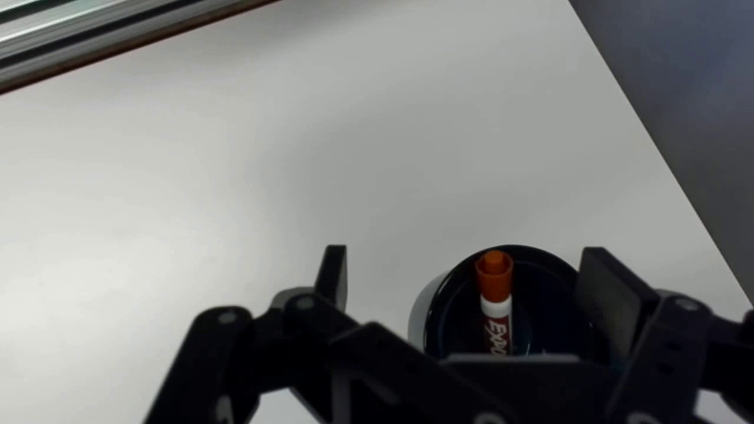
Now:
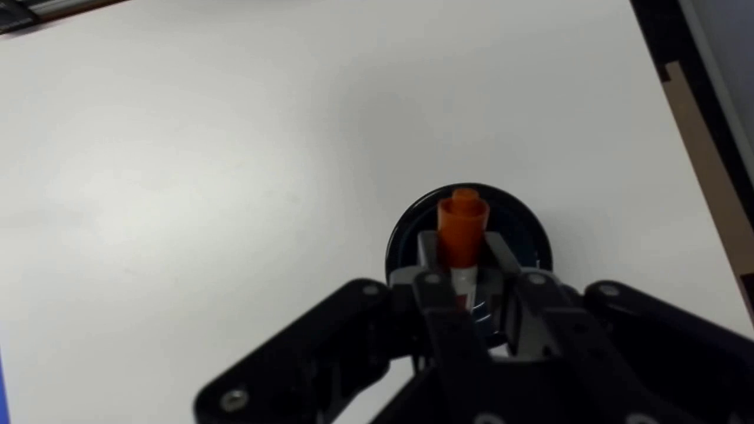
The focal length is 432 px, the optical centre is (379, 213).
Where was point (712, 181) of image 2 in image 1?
hidden
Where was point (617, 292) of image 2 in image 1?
on the gripper
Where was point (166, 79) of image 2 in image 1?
[101, 171]
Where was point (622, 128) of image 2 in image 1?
[611, 161]
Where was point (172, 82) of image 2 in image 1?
[109, 175]
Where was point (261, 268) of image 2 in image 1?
hidden
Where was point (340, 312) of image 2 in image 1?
on the gripper
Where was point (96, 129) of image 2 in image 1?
[13, 245]
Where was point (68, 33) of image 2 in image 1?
out of view
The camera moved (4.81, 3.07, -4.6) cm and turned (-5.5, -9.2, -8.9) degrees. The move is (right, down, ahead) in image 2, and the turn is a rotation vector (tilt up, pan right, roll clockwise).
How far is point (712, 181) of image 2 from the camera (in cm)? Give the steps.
In image 1: hidden, so can't triangulate
Depth: about 108.8 cm
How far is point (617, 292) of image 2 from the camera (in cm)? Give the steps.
In image 1: it moves with the camera, so can't triangulate
Depth: about 11.8 cm
